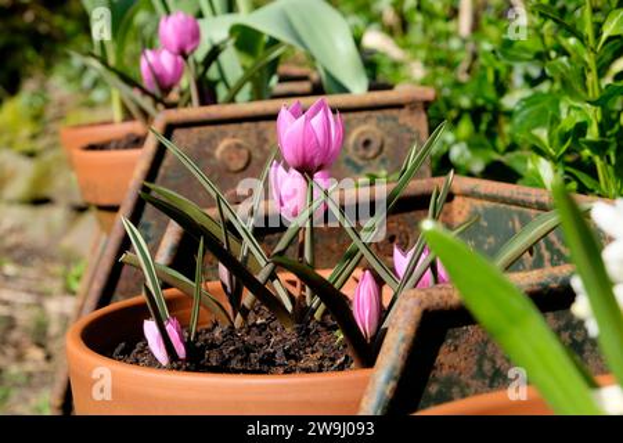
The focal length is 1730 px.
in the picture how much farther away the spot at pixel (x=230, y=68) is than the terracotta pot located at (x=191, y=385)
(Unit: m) 0.70
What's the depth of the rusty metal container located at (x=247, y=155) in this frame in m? 1.27
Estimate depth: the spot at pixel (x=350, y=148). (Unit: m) 1.30
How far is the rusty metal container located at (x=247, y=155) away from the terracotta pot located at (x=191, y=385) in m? 0.48
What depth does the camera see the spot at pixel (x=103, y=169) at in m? 1.48
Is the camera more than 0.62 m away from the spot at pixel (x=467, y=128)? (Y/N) Y.
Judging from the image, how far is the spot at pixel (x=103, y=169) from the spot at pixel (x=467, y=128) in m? 0.32
